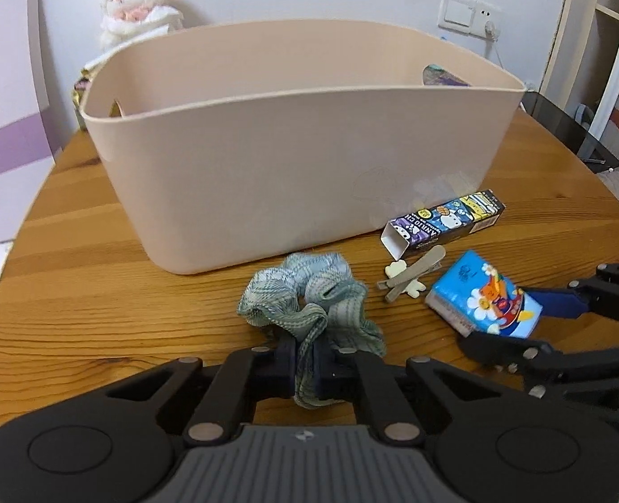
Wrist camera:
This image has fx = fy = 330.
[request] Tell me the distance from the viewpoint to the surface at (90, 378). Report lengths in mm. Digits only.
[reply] 151
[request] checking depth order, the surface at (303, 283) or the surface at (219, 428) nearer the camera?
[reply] surface at (219, 428)
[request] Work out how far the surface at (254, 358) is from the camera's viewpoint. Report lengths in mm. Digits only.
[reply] 101
